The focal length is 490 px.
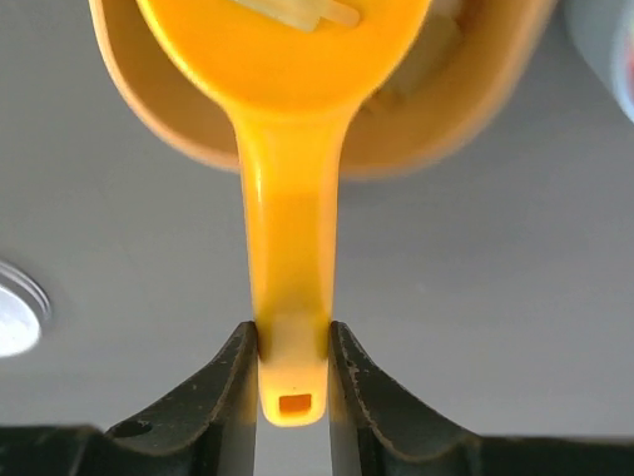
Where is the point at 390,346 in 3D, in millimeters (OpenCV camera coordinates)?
(46, 68, 305)

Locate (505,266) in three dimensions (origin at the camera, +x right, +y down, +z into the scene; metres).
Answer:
(0.097, 0.015, 0.254)

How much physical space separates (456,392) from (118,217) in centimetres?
27.0

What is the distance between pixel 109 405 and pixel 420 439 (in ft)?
1.086

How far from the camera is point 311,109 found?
0.303ft

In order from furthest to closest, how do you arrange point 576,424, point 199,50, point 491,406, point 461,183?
point 576,424, point 491,406, point 461,183, point 199,50

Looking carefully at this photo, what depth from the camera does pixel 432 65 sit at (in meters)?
0.151

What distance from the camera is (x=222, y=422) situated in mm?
75

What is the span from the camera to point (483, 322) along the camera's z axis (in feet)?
0.957

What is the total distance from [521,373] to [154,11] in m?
0.339

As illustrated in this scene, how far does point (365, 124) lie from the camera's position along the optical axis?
160mm

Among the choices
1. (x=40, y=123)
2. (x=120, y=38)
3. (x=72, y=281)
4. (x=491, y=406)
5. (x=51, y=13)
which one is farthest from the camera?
(x=491, y=406)

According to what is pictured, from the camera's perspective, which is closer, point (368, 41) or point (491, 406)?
point (368, 41)

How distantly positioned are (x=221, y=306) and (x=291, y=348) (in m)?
0.143

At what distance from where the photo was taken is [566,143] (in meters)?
0.198

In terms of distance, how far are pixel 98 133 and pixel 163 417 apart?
0.137 m

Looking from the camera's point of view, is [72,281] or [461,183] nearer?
[461,183]

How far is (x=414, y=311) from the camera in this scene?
278 millimetres

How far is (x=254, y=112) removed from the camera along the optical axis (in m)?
0.091

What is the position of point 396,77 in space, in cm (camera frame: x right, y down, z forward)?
(2.4, -5.0, 15.5)

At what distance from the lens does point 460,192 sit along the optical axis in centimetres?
21.4

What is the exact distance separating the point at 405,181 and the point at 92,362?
0.731 ft

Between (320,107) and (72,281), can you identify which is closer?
(320,107)
